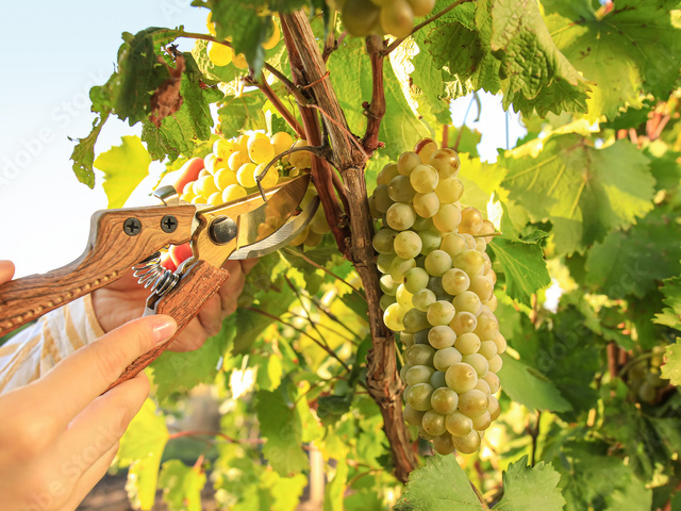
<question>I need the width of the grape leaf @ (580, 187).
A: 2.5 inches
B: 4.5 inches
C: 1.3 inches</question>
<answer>B</answer>
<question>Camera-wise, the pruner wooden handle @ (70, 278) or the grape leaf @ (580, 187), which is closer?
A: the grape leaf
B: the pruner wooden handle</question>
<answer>B</answer>
